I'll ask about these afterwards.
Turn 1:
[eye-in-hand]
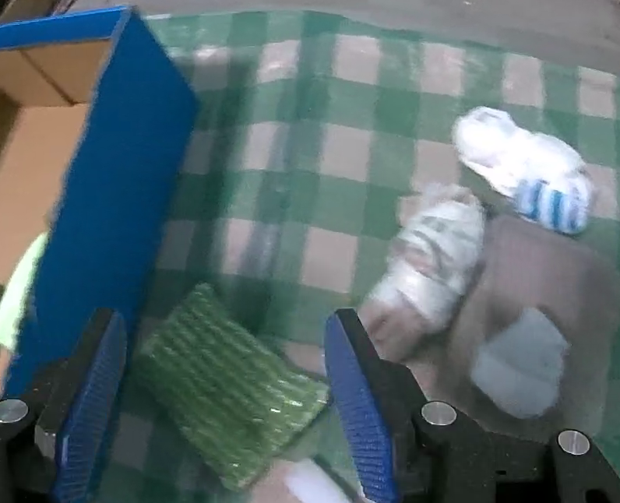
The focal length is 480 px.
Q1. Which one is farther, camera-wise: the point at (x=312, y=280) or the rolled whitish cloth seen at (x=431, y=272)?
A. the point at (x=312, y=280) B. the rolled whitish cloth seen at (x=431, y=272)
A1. A.

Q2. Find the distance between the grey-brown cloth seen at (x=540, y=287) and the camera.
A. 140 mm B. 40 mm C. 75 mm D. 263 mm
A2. D.

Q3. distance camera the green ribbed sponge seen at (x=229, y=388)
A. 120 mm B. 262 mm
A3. B.

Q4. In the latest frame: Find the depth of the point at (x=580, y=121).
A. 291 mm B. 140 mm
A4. A.

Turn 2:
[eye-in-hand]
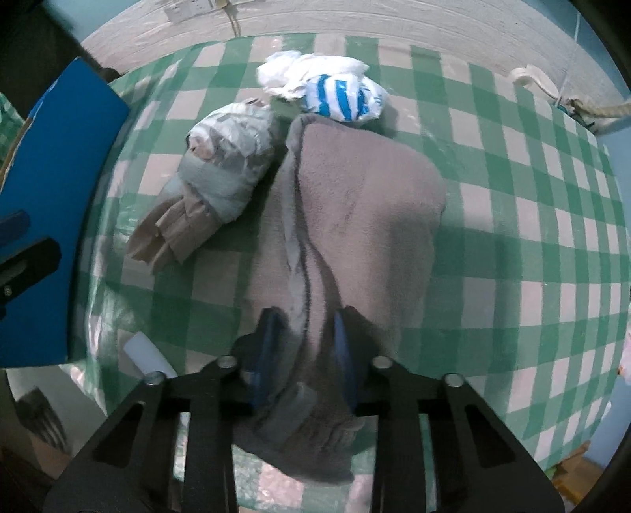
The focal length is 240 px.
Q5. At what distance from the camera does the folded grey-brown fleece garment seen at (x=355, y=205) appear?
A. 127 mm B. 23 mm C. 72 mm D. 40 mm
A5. A.

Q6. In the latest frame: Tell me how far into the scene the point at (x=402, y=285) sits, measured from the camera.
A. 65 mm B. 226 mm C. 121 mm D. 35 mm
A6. C.

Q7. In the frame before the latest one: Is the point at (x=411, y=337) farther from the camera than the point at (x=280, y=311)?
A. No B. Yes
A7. A.

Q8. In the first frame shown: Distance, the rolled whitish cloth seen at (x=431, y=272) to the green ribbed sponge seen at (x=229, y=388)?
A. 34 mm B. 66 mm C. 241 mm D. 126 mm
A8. D.

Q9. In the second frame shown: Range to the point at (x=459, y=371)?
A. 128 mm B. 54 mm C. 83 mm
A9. A.

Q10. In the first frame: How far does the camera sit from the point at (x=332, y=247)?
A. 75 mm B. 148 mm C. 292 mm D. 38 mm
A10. C.

